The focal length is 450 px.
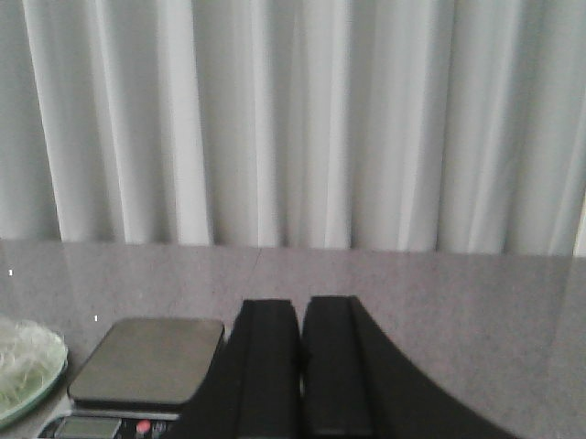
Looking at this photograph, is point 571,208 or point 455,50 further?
point 571,208

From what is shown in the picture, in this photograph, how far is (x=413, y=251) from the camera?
852mm

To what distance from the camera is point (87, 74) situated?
81.2cm

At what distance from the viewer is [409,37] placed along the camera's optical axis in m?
0.733

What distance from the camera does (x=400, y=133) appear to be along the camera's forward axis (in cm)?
79.2

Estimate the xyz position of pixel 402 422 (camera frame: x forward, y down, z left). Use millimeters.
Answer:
(67, 32, -17)

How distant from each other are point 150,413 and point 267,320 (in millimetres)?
401

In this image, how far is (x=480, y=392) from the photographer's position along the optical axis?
499mm

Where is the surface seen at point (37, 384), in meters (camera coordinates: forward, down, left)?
(0.492, 0.190, 0.273)

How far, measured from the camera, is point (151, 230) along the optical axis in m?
0.903

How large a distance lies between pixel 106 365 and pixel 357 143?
21.07 inches

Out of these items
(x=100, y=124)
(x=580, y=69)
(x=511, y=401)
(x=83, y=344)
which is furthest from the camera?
(x=100, y=124)

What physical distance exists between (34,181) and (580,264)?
1.023m

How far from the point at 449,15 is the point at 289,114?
298 millimetres

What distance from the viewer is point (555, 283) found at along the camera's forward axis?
0.728 m

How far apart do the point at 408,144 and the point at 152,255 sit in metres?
0.506

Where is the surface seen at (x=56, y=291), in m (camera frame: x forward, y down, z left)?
(0.715, 0.130, 0.368)

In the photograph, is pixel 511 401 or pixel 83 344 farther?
pixel 83 344

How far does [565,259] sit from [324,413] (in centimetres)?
88.9

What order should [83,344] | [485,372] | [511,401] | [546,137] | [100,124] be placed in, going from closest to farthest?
1. [511,401]
2. [485,372]
3. [83,344]
4. [546,137]
5. [100,124]

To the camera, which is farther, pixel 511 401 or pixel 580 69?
pixel 580 69

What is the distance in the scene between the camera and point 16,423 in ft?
1.491

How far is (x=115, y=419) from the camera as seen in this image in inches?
17.03
